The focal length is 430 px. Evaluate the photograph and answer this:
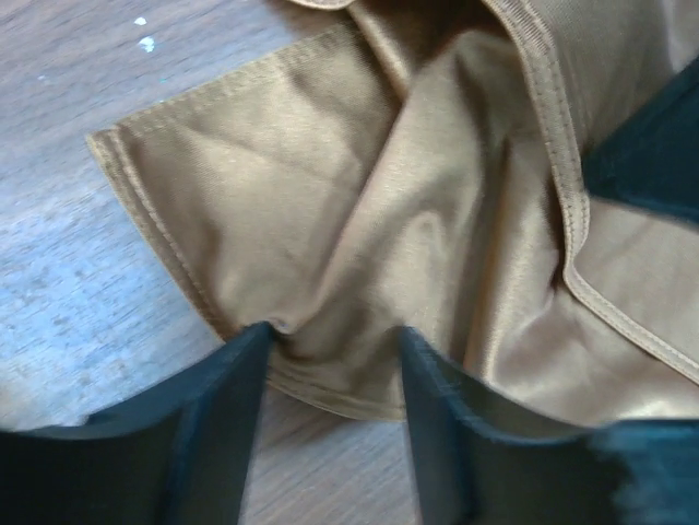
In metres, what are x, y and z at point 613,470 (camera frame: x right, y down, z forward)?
(0.019, 0.015, 0.032)

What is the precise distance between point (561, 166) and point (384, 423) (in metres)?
0.116

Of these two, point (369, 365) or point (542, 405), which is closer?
point (369, 365)

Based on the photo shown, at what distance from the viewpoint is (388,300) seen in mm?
150

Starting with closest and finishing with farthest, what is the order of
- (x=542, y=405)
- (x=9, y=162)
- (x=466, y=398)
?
(x=466, y=398)
(x=9, y=162)
(x=542, y=405)

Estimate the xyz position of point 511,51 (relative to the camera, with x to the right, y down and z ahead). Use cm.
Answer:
(5.3, -7.3, 14.4)

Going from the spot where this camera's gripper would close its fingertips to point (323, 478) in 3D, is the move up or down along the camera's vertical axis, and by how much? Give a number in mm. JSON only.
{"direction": "down", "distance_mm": 58}

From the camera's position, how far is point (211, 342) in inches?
5.88

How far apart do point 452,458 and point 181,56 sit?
0.142 meters

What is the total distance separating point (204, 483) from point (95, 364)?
89 mm

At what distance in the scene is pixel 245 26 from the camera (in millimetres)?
141

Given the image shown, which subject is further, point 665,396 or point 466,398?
point 665,396

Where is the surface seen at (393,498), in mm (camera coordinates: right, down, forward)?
(15, 94, 171)

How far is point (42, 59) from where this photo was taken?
13.0 centimetres

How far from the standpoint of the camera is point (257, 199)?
0.143 m

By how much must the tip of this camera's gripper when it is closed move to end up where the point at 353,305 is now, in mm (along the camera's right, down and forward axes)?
(7, -11, 1)

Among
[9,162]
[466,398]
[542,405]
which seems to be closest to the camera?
[466,398]

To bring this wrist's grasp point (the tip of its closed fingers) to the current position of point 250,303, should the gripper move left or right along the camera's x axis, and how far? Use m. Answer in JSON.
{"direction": "left", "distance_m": 0.028}

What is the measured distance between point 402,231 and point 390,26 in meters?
0.068

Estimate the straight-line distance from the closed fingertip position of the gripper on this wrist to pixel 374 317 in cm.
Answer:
1.6

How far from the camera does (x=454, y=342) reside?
0.164 m

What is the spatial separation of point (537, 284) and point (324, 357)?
0.283 ft

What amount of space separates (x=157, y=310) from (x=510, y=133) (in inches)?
5.49

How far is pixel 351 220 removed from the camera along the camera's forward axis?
147 millimetres

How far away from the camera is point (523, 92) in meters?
0.150

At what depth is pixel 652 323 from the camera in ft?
0.625

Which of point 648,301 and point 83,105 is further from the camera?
point 648,301
